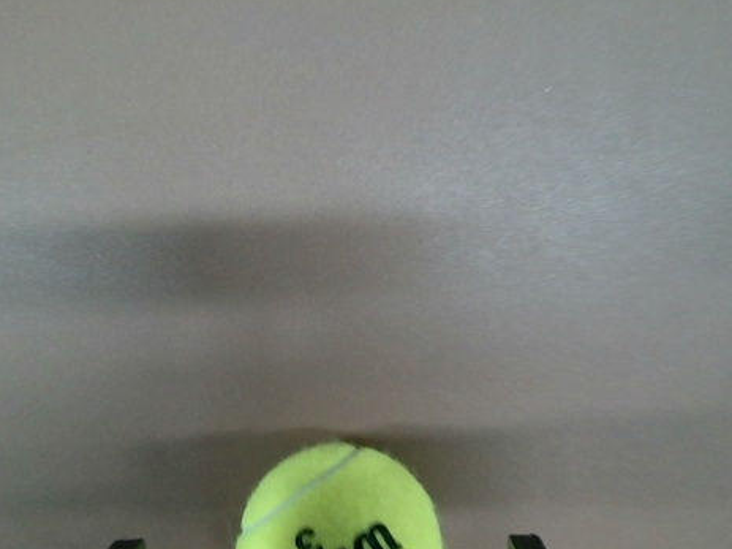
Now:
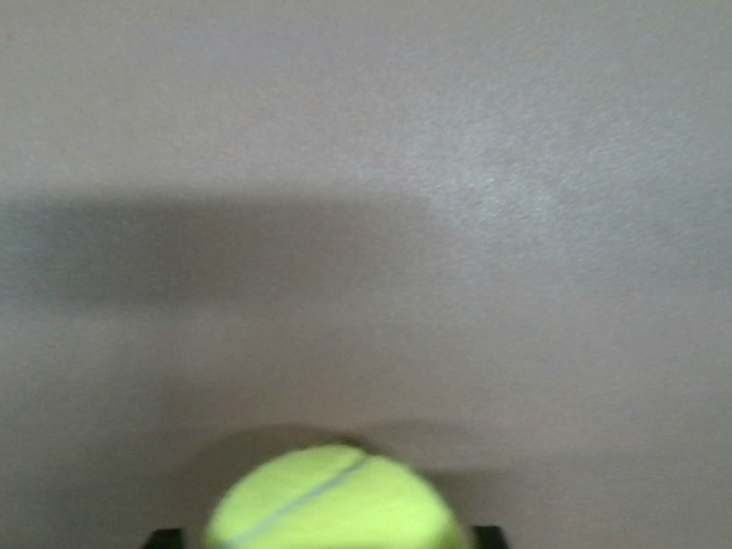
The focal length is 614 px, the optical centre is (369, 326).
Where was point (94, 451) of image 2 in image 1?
[157, 442]
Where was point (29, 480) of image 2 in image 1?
[111, 462]
